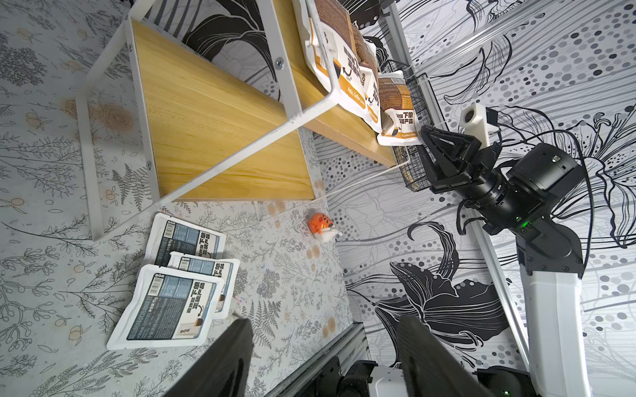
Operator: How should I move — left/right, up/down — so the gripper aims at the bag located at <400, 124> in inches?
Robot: right 4.6 in and up 1.2 in
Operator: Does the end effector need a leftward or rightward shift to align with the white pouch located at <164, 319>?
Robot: left
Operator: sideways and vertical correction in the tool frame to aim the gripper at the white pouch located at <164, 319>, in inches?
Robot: left 8.7 in and down 7.7 in
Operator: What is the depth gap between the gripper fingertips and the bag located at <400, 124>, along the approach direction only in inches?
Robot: 11.1 in
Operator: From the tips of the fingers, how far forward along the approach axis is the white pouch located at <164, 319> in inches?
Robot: 5.8 in
